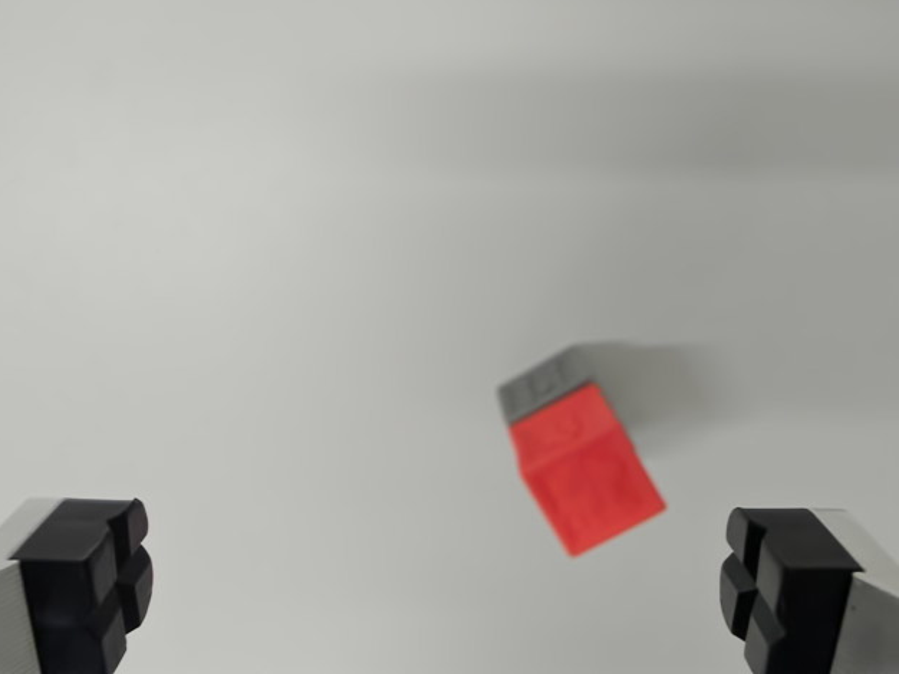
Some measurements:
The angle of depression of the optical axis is 74 deg.
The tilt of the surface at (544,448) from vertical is 0 deg.
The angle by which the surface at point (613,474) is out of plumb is 87 deg.
